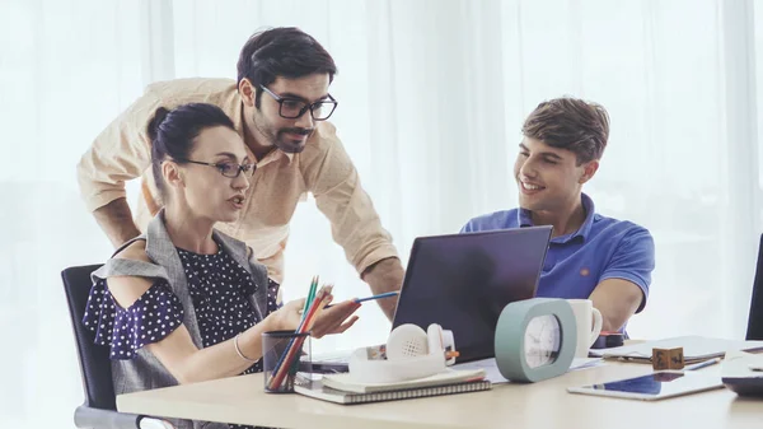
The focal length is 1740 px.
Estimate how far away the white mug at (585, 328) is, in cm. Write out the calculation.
Edges: (577, 299), (585, 357)
Real size parallel to the image plane ≈ 11.6 cm
Apparent size = √((585 − 577)² + (357 − 299)²) = 59 px
Depth = focal length × real size ÷ apparent size = 1740 × 11.6 ÷ 59 = 342.1 cm
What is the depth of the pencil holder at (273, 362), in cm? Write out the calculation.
Edges: (285, 330), (285, 393)
Real size parallel to the image plane ≈ 11.2 cm
Apparent size = 393 − 330 = 63 px
Depth = focal length × real size ÷ apparent size = 1740 × 11.2 ÷ 63 = 309.3 cm
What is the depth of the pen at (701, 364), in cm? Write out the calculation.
Edges: (683, 370), (720, 359)
Real size parallel to the image plane ≈ 7.2 cm
Apparent size = √((720 − 683)² + (370 − 359)²) = 39 px
Depth = focal length × real size ÷ apparent size = 1740 × 7.2 ÷ 39 = 321.2 cm
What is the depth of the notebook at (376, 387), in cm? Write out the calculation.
Edges: (323, 385), (485, 378)
Real size parallel to the image plane ≈ 28.2 cm
Apparent size = √((485 − 323)² + (385 − 378)²) = 162 px
Depth = focal length × real size ÷ apparent size = 1740 × 28.2 ÷ 162 = 302.9 cm
